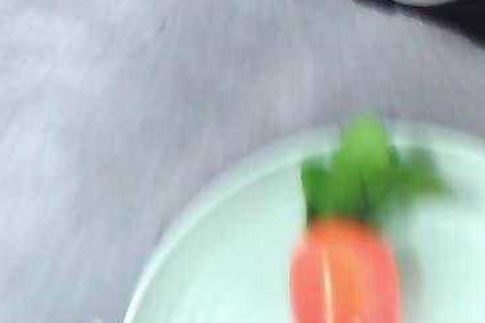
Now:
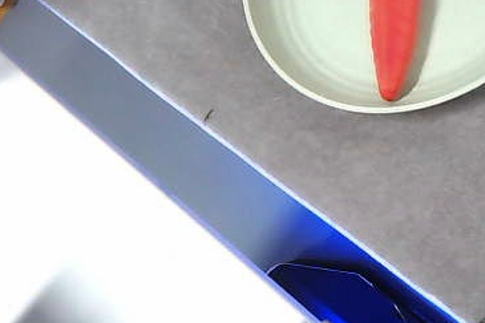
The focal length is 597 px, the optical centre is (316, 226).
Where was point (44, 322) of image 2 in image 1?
out of view
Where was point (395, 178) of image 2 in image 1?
out of view
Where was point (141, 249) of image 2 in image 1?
out of view
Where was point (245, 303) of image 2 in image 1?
out of view
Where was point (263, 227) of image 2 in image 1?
out of view
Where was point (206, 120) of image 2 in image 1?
out of view
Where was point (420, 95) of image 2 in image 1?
out of view
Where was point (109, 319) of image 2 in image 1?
out of view
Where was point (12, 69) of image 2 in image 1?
out of view
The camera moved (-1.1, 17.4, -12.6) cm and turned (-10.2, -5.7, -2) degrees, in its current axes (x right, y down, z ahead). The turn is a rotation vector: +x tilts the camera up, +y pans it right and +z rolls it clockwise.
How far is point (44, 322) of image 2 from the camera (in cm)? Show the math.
In image 1: out of view, so can't triangulate
Depth by eye ≈ 41.3 cm
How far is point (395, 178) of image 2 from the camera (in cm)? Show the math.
In image 1: out of view, so can't triangulate
Depth by eye ≈ 35.0 cm
